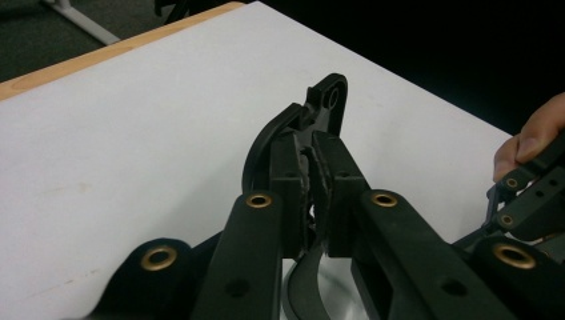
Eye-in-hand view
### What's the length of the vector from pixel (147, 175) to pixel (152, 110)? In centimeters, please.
8.3 centimeters

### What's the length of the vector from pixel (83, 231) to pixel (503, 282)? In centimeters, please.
24.4 centimeters

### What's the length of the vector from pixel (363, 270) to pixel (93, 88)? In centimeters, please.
32.8 centimeters

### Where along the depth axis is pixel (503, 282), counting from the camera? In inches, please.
2.0 inches

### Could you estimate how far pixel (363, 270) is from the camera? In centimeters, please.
7.5 centimeters

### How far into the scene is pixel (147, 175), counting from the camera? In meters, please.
0.252 meters

